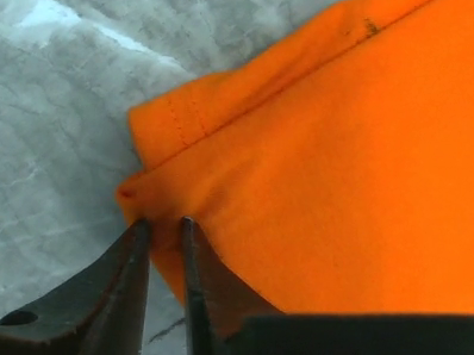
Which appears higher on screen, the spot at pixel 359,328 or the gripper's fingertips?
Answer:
The gripper's fingertips.
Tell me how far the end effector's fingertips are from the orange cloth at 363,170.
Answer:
Approximately 2.6 inches.
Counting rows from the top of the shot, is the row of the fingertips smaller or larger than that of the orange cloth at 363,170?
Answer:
Larger.
